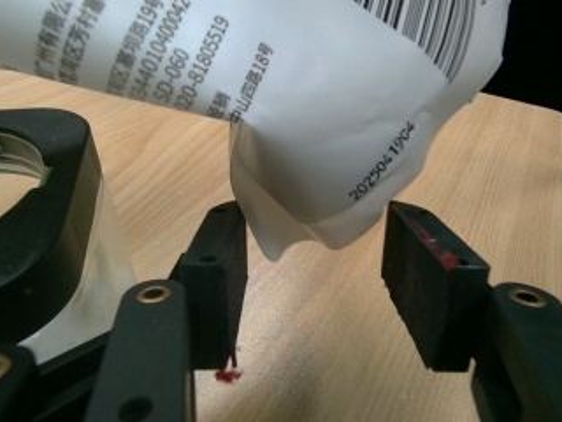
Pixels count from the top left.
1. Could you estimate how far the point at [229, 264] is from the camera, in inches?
2.9 in.
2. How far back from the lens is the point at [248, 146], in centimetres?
8.3 cm.
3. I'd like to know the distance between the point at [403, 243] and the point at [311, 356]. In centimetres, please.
7.4 cm.
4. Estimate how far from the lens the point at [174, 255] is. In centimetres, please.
18.0 cm.
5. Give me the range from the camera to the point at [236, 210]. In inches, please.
3.7 in.
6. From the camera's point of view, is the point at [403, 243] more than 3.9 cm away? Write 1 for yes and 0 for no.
1
